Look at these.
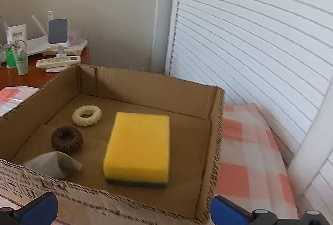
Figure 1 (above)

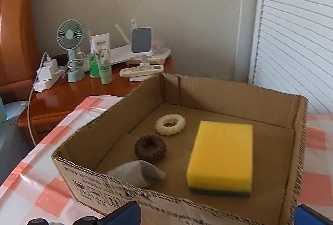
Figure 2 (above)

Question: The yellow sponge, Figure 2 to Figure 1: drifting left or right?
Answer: Left

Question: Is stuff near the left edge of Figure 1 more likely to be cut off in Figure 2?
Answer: No

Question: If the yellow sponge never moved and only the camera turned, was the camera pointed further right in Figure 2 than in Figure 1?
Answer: No

